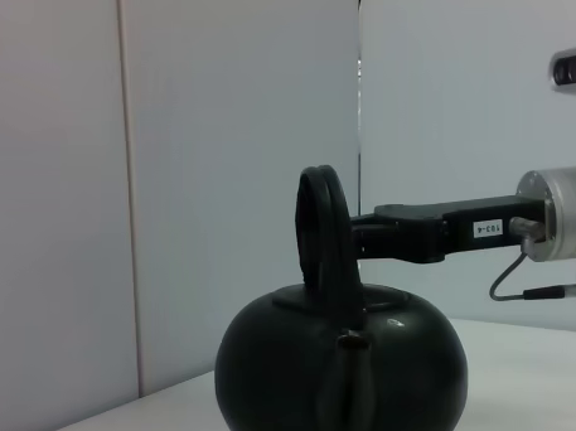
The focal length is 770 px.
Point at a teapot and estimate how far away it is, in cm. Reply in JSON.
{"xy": [343, 371], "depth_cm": 32.3}
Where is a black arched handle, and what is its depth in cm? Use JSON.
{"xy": [325, 250], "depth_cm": 33.1}
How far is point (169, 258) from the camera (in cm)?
68.0
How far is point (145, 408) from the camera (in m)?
0.633
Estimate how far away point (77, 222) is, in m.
0.591
